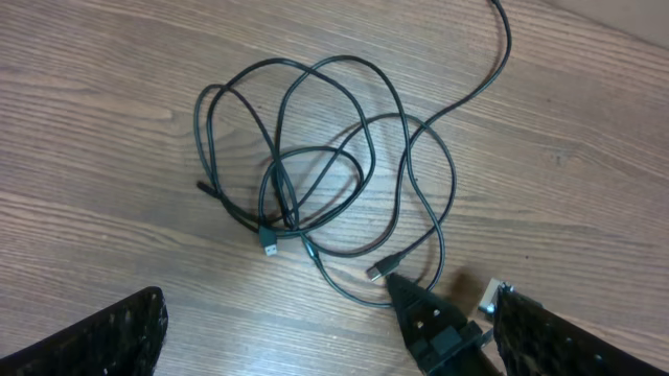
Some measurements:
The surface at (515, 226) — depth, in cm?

Roughly 42.6 centimetres from the viewpoint.

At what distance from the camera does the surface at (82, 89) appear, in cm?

Somewhere near 34.3 centimetres.

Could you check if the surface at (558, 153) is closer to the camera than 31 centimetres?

No.

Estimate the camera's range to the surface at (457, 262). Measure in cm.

The depth is 41.6 centimetres.

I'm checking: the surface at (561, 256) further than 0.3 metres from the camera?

Yes.

